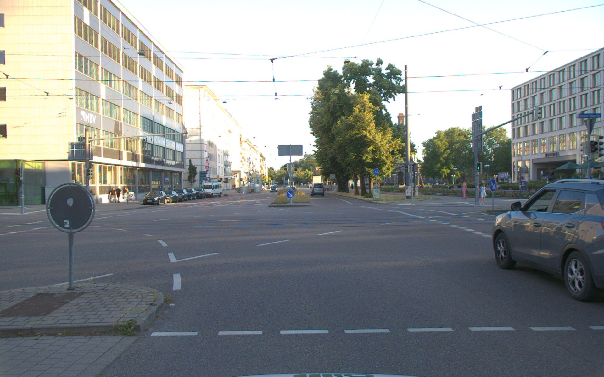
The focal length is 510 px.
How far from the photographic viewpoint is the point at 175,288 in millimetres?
7753

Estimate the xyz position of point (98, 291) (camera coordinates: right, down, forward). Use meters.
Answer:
(-2.96, 1.43, 7.21)

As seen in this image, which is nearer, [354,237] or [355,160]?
[354,237]

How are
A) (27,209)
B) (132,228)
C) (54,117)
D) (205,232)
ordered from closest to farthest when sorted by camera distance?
(205,232)
(132,228)
(27,209)
(54,117)

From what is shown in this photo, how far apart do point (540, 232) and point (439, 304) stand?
276 centimetres

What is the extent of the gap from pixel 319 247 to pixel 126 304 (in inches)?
271

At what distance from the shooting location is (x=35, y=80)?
47.9 meters

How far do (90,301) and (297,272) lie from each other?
12.3ft

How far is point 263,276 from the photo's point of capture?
8.76 meters

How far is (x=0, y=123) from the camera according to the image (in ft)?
157

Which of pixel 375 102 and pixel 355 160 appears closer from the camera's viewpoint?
pixel 355 160

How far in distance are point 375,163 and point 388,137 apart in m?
4.47

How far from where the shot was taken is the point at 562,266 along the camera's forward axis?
757 cm

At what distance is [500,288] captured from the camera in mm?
7814

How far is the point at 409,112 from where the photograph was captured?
4833cm

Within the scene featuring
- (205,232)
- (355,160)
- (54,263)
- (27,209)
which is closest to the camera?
(54,263)

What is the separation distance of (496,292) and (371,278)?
2.02 metres

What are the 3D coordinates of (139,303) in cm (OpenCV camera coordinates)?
(-212, 142, 641)

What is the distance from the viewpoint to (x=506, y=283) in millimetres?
8192

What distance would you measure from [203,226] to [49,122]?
35579 millimetres

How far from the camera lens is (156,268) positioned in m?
9.79

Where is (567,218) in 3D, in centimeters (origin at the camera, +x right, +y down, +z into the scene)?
(387, 47, 754)
